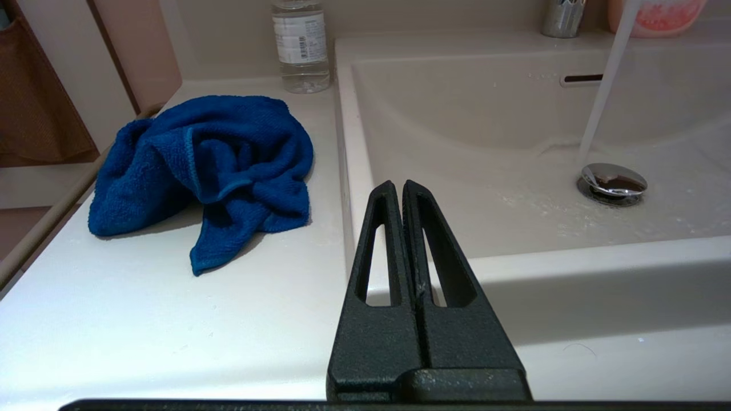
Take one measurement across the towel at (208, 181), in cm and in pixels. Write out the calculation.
Physical size ≈ 17.6 cm
Opposite edges: (88, 228), (311, 142)
Apparent size = √((311 − 88)² + (228 − 142)²) = 239 px
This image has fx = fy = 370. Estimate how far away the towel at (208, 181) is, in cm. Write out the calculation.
Distance = focal length × physical size / apparent size = 370 × 17.6 / 239 = 27.2 cm
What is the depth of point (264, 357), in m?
0.190
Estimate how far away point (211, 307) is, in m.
0.214
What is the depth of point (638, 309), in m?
0.206
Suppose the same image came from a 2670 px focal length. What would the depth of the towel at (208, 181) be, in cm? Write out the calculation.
Distance = focal length × physical size / apparent size = 2670 × 17.6 / 239 = 196.6 cm
